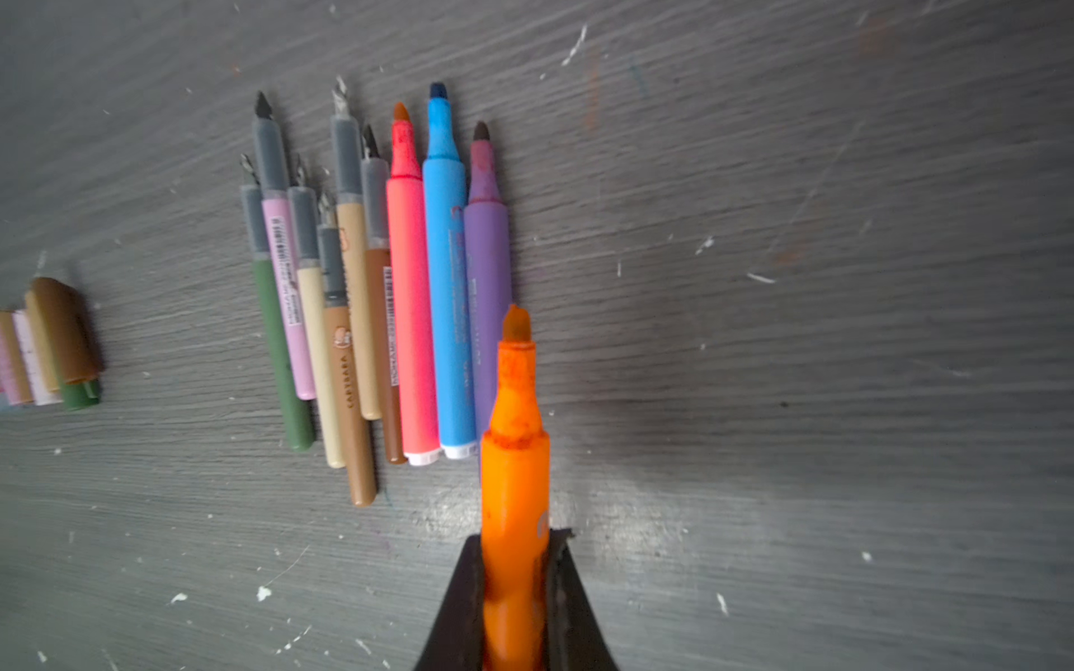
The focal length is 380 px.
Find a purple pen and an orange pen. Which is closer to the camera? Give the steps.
Purple pen: pixel (488, 261), depth ≈ 12.6 cm
Orange pen: pixel (516, 476), depth ≈ 7.5 cm
Compare the depths: 7.5 < 12.6
Closer: orange pen
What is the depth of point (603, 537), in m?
0.134
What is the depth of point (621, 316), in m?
0.124
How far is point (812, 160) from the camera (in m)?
0.103
